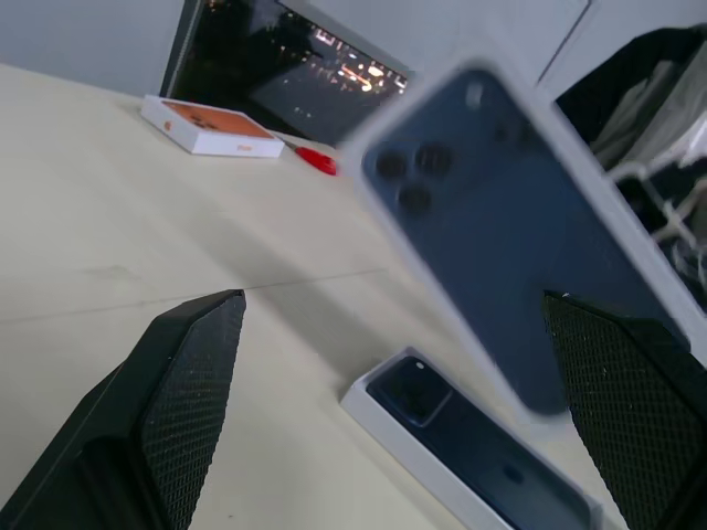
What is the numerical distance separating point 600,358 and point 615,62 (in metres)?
1.034

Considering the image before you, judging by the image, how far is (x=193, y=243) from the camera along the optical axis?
13.82 inches

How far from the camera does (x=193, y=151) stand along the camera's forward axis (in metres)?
0.512

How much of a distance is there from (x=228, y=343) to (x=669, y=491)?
0.079 meters

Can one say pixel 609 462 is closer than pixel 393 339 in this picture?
Yes

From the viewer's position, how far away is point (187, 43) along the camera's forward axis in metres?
0.863

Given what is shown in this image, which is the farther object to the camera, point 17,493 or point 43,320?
point 43,320

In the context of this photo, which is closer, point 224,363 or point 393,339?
point 224,363

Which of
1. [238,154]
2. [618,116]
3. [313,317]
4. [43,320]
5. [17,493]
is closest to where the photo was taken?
[17,493]

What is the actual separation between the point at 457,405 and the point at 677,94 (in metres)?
0.902

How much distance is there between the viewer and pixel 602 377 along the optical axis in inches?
3.14

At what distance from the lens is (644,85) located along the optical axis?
86.6cm

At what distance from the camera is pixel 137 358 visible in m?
0.066

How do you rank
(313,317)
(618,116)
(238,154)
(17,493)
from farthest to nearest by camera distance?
(618,116)
(238,154)
(313,317)
(17,493)

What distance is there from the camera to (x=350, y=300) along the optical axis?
1.309 ft

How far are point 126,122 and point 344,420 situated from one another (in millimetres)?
438

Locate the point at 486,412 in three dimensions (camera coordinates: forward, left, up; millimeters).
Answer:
(318, -97, -108)

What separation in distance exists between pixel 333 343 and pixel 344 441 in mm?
87

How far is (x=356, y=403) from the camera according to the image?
27.1 centimetres

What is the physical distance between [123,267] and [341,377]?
0.163 meters

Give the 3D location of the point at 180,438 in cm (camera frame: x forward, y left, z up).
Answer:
(6.7, 2.7, -2.7)

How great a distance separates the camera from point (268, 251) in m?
0.404

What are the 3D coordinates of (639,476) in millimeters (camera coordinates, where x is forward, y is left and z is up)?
(69, -46, -34)
